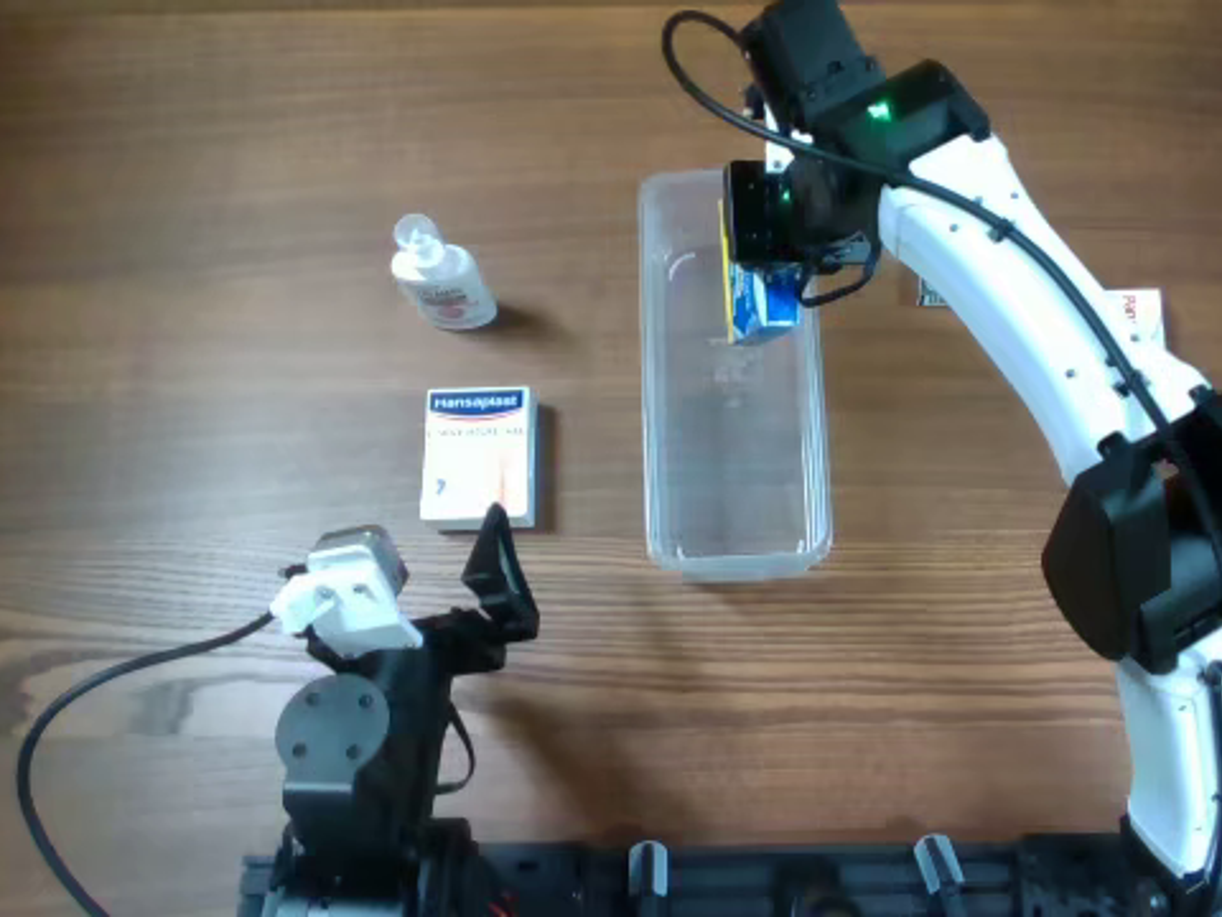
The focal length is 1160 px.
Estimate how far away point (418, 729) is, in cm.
66.5
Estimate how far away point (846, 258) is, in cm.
76.1
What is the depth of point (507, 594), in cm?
70.5
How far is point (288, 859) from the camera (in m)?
0.625
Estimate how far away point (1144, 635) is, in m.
0.534
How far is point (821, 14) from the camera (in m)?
0.629
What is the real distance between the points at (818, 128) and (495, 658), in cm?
37.0
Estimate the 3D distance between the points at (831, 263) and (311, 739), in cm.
43.2
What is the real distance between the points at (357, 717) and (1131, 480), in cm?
39.2
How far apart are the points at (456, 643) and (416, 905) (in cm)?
15.2
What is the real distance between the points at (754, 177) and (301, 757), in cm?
43.1
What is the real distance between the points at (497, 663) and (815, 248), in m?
0.328
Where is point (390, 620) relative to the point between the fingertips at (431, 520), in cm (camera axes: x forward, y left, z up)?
-6.9, 0.5, -5.6
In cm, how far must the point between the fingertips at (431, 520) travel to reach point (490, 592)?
9.5
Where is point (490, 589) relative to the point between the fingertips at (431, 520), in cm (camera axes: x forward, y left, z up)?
-7.0, -5.5, -3.8
